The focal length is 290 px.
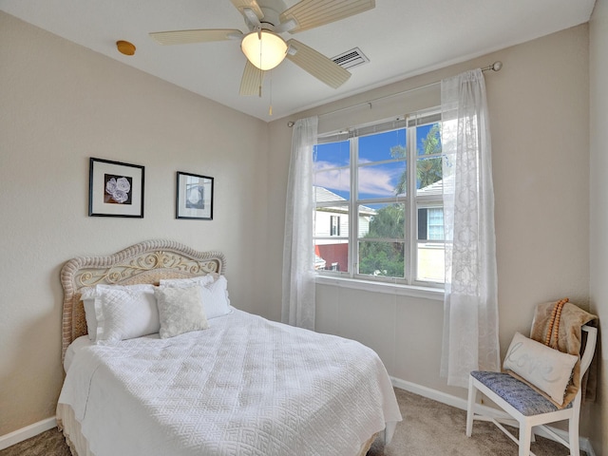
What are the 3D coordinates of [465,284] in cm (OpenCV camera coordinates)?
(125, 44, 223)

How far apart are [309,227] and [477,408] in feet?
7.06

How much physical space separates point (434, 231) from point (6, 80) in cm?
340

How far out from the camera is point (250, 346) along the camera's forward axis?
1.98 metres

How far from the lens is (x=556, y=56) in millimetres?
2016

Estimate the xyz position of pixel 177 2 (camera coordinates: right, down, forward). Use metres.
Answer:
(-0.79, -1.40, 1.78)

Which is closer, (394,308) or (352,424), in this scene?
(352,424)

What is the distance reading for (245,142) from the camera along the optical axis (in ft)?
11.6

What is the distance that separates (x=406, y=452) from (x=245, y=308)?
87.7 inches

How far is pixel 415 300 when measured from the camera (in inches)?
102

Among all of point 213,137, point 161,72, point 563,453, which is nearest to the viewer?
point 563,453

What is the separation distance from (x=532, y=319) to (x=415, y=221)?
1.12 meters

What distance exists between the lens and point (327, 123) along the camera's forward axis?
3.23m

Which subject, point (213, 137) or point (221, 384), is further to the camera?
point (213, 137)

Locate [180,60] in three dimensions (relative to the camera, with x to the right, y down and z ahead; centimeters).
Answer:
(-104, -141, 242)

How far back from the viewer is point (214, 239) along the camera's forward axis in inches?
126

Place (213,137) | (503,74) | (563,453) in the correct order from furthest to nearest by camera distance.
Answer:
(213,137)
(503,74)
(563,453)

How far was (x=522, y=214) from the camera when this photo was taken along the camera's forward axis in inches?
83.7

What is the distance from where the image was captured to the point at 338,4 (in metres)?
1.30

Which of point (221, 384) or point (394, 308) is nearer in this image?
point (221, 384)

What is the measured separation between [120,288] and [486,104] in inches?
126

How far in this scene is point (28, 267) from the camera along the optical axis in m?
2.00

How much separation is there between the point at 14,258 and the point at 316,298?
2.52 meters
